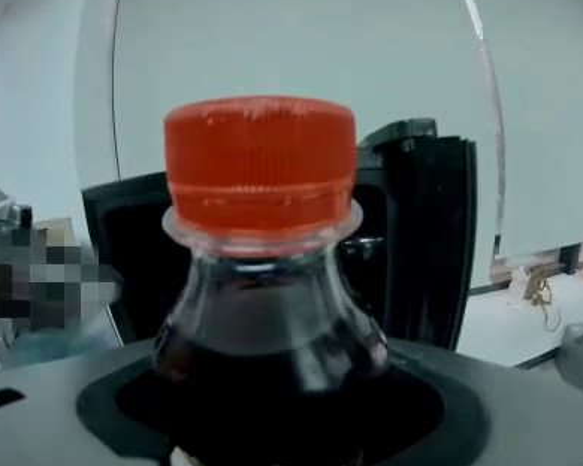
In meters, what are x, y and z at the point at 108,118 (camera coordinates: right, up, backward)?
(-0.814, 0.502, -0.756)

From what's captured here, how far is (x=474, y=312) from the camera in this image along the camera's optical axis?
86.6cm

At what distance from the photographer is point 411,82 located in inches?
27.35

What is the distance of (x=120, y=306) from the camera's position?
0.238 metres

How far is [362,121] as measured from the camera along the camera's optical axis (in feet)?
2.449

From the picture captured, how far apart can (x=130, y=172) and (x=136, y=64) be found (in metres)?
0.486

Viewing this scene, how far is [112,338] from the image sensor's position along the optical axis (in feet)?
2.503

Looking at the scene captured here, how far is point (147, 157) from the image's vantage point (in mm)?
817

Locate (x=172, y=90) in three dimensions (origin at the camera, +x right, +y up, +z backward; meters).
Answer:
(-0.474, 0.571, -0.737)

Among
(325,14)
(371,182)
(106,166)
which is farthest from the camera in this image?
(106,166)

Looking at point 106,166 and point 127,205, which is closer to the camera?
point 127,205

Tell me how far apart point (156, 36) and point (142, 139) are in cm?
46.7

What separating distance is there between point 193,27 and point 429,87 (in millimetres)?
969

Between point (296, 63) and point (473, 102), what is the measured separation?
2.379 ft

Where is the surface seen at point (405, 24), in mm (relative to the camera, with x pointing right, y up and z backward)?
(460, 804, -628)

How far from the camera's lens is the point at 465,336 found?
783 millimetres

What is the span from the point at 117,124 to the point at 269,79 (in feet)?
2.325

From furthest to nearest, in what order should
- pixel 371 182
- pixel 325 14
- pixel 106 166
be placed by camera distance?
1. pixel 106 166
2. pixel 325 14
3. pixel 371 182

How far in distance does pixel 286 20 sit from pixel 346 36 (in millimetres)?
235

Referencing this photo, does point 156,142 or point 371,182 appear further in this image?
point 156,142

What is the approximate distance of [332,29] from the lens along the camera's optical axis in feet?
2.141

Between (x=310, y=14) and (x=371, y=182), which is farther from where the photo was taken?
(x=310, y=14)

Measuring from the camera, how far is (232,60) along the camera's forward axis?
69.9 cm
